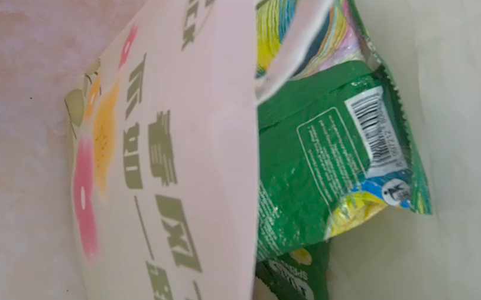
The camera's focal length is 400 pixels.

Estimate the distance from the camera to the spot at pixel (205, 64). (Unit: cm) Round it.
About 10 cm from the camera.
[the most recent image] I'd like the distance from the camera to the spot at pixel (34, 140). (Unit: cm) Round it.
About 31 cm.
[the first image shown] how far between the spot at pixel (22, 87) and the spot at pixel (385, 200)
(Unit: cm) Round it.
Straight line: 28 cm.
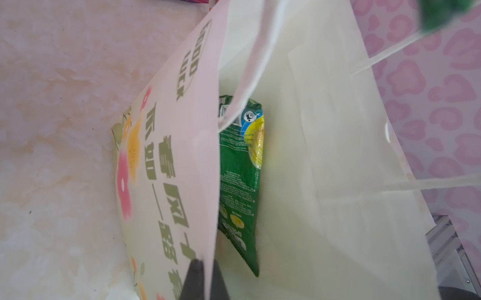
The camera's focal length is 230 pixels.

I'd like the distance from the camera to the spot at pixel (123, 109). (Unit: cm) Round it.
About 32 cm from the camera.
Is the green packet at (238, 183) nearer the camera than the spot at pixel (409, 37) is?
yes
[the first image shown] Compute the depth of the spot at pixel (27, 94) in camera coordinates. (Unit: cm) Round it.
Around 32 cm.
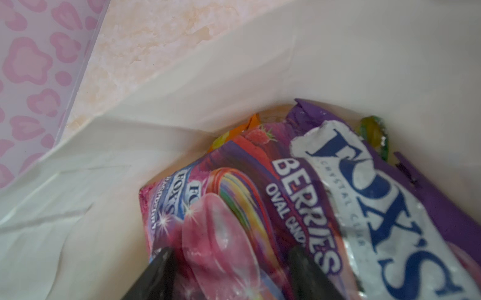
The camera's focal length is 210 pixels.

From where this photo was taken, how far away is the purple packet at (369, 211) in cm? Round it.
I'd estimate 9 cm.
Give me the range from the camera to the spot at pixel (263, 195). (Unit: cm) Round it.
10 cm from the camera.
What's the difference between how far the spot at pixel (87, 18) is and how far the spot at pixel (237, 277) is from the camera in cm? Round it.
Roughly 39 cm farther from the camera.
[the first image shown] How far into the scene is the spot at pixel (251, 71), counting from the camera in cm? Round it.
It's about 8 cm away.
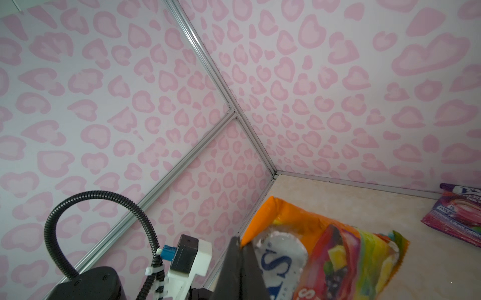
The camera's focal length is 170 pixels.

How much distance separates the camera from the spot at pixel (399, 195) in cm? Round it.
The spot at pixel (399, 195) sits about 52 cm away.
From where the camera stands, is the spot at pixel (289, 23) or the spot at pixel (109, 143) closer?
Should be the spot at pixel (289, 23).
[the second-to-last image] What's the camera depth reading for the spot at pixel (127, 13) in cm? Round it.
It's roughly 42 cm from the lens.
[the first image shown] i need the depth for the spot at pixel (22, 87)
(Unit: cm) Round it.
It's roughly 31 cm from the lens.
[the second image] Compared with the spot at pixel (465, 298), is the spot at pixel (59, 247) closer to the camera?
yes
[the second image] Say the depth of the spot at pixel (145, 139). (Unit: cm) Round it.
That's 12 cm.
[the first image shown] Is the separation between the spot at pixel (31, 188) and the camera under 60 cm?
yes
